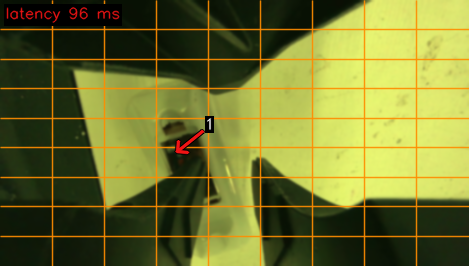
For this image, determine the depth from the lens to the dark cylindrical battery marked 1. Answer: approx. 13.8 centimeters
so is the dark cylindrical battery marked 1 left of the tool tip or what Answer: yep
